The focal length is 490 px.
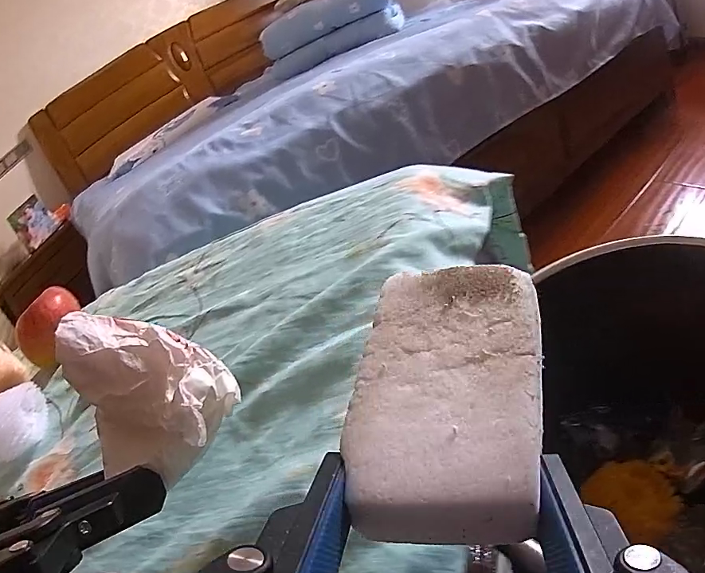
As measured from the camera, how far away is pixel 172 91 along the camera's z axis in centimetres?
240.6

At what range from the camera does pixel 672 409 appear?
0.258 m

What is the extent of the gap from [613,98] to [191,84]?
84.41 inches

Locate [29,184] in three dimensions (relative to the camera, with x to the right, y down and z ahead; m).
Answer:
(-1.709, -0.568, 2.133)

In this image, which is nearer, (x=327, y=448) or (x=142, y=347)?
(x=142, y=347)

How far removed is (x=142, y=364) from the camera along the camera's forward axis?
16.6cm

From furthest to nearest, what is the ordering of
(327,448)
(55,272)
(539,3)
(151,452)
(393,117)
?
(55,272) > (539,3) > (393,117) > (327,448) > (151,452)

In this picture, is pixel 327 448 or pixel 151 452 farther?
pixel 327 448

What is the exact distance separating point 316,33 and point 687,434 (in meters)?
1.815

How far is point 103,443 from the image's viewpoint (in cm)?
16.6

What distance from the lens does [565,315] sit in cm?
25.8

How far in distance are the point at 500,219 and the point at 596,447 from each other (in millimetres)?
291

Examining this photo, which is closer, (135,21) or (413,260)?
(413,260)

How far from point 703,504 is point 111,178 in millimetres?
2251

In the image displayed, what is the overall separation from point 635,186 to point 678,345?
103.2 centimetres

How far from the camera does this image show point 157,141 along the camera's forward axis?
208.9 centimetres

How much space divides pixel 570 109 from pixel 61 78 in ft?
8.060

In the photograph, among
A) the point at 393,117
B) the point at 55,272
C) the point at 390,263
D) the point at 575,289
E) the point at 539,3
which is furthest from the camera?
the point at 55,272

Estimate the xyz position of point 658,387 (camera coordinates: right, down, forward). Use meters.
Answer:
(0.190, 0.061, 0.260)

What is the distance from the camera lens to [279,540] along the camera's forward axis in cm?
8.2

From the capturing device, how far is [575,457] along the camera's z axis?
0.787 ft

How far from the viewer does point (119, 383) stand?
16.2 cm

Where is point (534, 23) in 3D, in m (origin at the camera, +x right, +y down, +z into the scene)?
(0.386, -0.618, 0.958)
